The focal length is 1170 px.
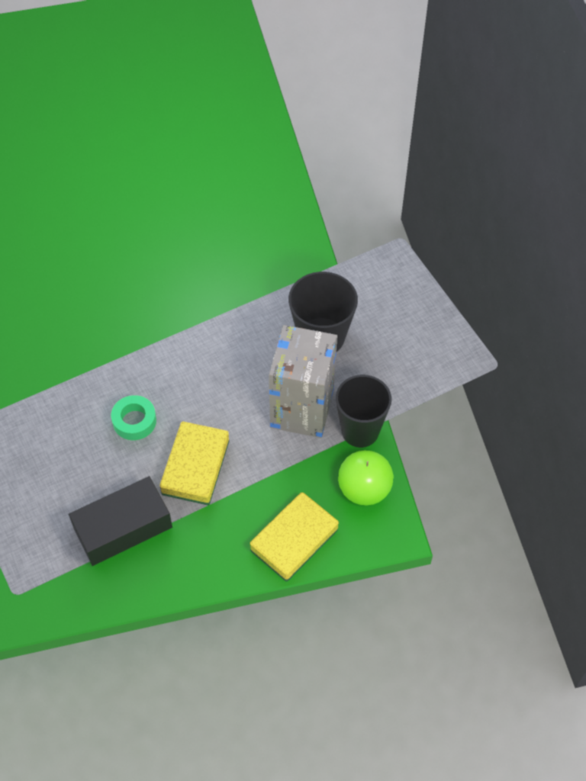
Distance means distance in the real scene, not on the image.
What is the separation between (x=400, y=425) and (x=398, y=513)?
92.5 centimetres

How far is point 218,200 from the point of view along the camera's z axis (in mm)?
1714

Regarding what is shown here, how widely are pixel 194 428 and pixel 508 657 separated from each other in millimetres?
920

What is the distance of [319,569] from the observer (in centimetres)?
140.8

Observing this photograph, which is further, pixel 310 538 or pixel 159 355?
pixel 159 355

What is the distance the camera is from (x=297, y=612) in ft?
7.069

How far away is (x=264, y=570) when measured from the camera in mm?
1407

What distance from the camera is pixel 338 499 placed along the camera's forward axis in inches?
57.39

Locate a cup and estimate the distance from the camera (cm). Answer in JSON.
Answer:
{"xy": [362, 406], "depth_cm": 150.1}

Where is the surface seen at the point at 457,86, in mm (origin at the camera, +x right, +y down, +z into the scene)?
(290, -536, 2062)

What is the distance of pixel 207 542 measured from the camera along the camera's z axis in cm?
142.6

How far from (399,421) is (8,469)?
1062mm

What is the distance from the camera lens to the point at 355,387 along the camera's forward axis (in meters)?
1.469

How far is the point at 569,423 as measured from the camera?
1844 millimetres

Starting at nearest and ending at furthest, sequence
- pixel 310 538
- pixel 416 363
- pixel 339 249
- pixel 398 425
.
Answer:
pixel 310 538 → pixel 416 363 → pixel 398 425 → pixel 339 249

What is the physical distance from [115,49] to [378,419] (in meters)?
0.836

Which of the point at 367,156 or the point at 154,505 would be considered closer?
the point at 154,505

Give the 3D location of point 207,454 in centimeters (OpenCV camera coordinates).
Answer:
(-10.7, 8.0, 146.1)
